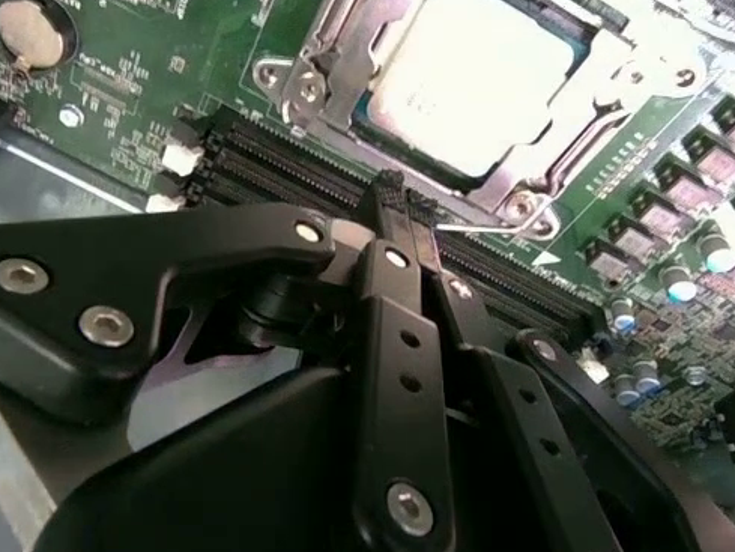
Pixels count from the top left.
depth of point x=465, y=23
approximately 5.6 in
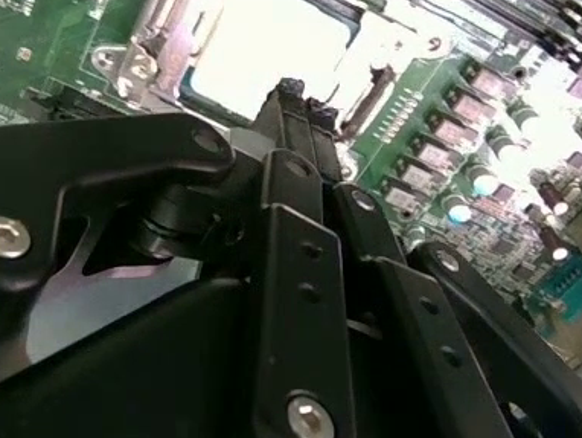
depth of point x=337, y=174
approximately 5.2 in
